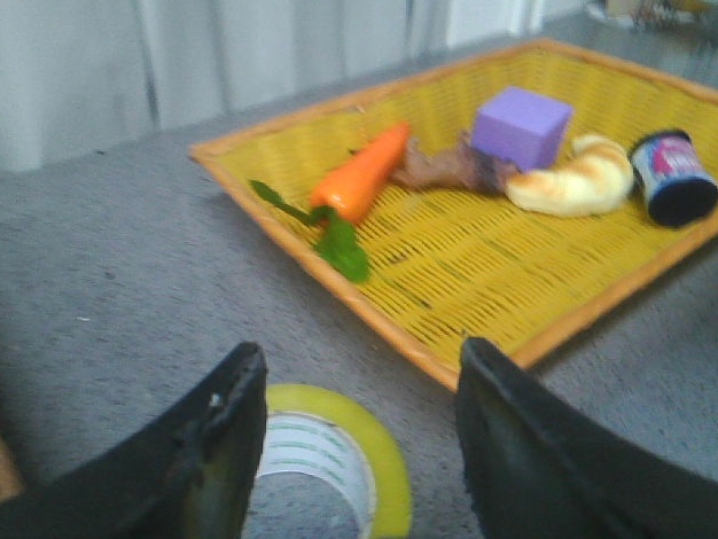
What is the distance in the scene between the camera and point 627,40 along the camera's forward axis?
81.0 cm

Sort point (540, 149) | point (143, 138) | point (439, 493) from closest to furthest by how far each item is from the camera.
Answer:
1. point (439, 493)
2. point (540, 149)
3. point (143, 138)

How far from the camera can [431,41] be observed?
0.756m

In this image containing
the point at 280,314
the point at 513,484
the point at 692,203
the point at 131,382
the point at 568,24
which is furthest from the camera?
the point at 568,24

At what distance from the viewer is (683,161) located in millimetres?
423

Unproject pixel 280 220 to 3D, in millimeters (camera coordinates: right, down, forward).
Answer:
(-48, -30, 347)

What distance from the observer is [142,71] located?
1.703 ft

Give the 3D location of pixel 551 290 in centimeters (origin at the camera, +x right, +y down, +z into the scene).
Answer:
(13.1, 1.4, 38.8)

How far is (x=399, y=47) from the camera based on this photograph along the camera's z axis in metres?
0.726

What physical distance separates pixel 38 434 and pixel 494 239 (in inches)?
12.64

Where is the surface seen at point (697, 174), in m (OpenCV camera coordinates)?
(0.241, -0.068, 0.404)

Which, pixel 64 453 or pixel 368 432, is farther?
pixel 64 453

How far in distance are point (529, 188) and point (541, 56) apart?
20.0cm

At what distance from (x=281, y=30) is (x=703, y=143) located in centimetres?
42.0

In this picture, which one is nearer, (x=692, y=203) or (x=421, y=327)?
(x=421, y=327)

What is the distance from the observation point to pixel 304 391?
0.904ft

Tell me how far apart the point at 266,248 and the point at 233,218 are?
5.0 centimetres

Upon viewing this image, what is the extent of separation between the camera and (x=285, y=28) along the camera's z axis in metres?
0.599

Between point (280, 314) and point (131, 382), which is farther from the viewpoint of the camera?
point (280, 314)

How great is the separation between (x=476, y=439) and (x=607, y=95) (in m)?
0.514

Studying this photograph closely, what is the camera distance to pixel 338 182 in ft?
1.363

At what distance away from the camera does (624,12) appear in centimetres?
87.2

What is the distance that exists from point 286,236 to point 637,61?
636 millimetres
